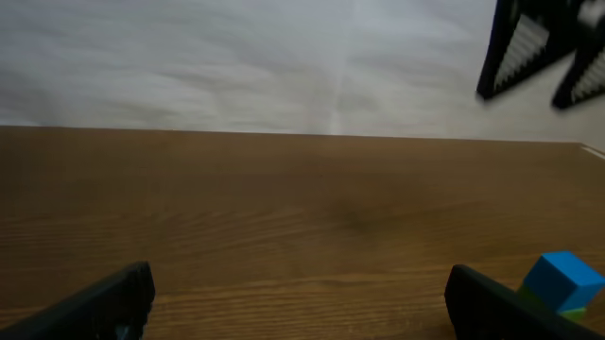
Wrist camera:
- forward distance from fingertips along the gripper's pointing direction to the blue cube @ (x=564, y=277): 0.13 meters
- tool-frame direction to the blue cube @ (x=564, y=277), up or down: down
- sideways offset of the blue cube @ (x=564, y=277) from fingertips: right 0.22 meters
